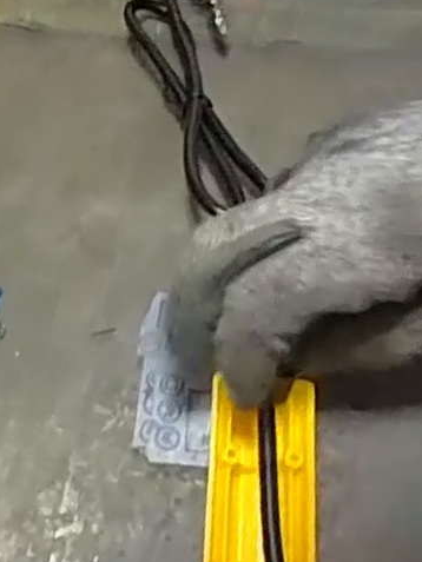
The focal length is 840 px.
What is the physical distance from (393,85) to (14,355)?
209 millimetres

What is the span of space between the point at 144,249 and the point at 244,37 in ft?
0.411

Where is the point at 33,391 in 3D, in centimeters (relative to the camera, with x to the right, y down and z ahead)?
(-6.8, 4.2, 31.7)

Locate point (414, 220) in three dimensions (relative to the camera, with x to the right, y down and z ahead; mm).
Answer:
(54, -16, 233)

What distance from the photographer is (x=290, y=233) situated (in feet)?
0.806

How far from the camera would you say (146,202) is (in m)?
0.359

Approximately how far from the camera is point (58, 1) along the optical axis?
0.418m

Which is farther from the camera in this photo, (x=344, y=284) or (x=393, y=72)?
(x=393, y=72)

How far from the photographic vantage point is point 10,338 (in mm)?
326

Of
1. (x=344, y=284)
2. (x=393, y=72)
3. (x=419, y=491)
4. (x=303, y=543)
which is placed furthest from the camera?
(x=393, y=72)

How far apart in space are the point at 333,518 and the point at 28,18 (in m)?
0.273

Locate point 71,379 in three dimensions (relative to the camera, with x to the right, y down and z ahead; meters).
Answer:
(-0.054, 0.038, 0.320)

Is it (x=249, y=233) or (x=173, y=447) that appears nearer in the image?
(x=249, y=233)

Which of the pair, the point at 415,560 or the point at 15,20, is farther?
the point at 15,20

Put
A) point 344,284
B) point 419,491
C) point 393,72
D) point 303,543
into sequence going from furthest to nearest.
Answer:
point 393,72 → point 419,491 → point 303,543 → point 344,284

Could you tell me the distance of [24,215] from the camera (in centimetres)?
35.7

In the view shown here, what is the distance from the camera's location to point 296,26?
40.8 cm

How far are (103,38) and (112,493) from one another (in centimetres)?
22.1

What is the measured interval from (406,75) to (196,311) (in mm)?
190

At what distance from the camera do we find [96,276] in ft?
1.125

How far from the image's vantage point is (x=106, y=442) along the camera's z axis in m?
0.308

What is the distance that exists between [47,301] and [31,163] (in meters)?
0.070

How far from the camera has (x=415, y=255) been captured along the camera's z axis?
232mm
